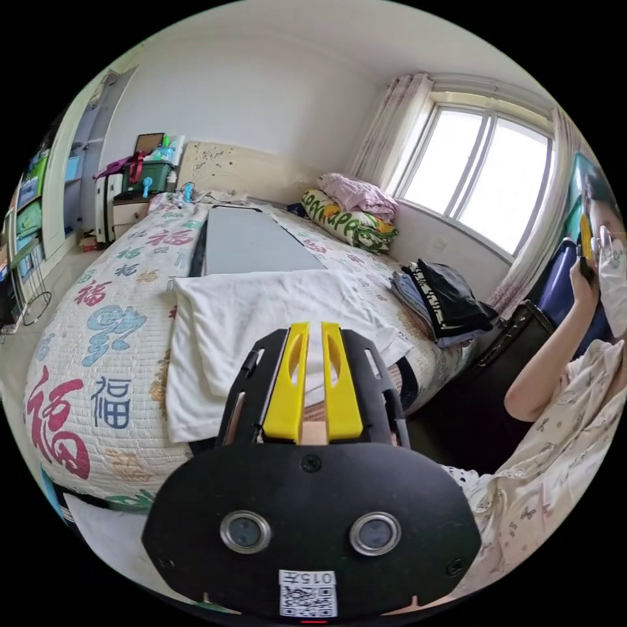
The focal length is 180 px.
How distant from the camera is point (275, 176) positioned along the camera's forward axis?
2501 millimetres

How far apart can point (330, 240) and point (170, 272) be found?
5.468ft

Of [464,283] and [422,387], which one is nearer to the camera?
[422,387]

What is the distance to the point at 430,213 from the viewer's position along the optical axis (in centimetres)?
180.7

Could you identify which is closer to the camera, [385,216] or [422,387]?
[422,387]

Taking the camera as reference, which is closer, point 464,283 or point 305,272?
point 305,272

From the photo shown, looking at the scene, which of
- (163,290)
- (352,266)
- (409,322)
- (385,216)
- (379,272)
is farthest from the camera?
(385,216)

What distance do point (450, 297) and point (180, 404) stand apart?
1232 millimetres

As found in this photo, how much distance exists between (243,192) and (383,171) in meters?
2.14

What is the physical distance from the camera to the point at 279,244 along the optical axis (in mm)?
1159

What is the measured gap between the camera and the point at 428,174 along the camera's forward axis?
1.95 m

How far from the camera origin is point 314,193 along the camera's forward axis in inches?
96.08

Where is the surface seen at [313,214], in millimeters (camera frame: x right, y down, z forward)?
(-27, -1536, 2420)

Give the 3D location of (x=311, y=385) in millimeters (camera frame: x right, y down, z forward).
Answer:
(-8, 157, 432)

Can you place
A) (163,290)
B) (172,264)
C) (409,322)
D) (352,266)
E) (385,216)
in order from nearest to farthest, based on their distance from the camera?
(163,290)
(172,264)
(409,322)
(352,266)
(385,216)

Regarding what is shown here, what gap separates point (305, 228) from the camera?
2.00 metres

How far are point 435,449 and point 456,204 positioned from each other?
9.234 feet

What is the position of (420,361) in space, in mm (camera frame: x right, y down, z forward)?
(484, 187, 749)

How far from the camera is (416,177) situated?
2.14 m

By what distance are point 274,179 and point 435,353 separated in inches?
131.04

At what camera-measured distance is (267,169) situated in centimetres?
236.9

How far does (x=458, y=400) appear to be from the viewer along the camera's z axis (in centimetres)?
105.8

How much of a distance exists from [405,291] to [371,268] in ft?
1.88
